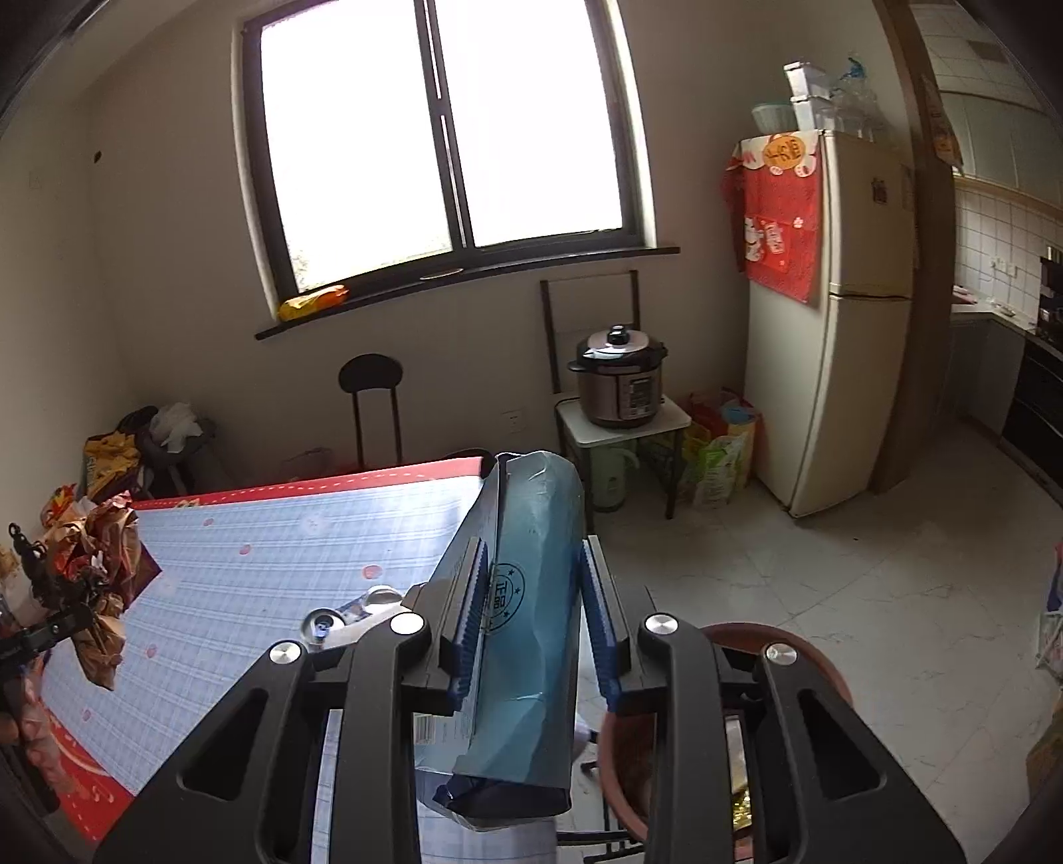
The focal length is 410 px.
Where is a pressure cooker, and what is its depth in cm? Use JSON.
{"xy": [618, 361], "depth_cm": 113.4}
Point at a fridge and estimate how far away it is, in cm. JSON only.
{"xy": [824, 358], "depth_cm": 101.4}
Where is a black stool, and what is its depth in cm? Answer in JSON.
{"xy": [371, 370], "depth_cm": 120.4}
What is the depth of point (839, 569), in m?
1.088
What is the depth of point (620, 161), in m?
1.301
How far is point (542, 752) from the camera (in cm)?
6.8
